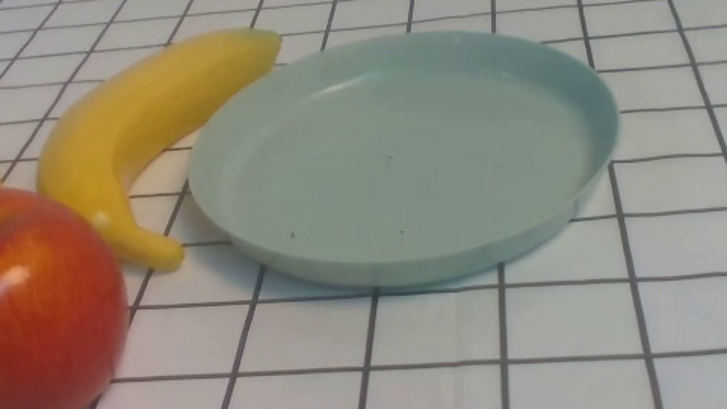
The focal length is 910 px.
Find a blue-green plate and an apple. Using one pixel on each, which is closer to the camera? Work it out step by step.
Blue-green plate: pixel (408, 159), depth ≈ 40.9 cm
Apple: pixel (29, 287), depth ≈ 28.4 cm
Depths: 28.4 < 40.9
Closer: apple
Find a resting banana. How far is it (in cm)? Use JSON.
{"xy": [163, 98], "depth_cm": 43.0}
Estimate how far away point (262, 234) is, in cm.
38.0
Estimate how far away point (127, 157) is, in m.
0.409
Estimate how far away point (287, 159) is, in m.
0.421
